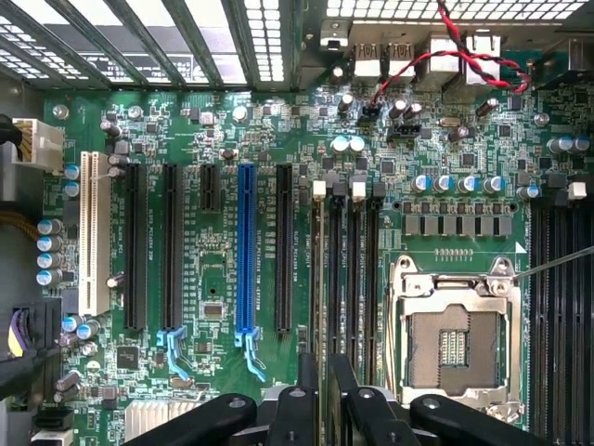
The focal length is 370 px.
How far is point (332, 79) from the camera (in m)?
0.20
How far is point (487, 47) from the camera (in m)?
0.18
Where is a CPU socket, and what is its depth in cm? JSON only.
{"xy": [458, 321], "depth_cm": 20.5}
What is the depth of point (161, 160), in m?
0.21
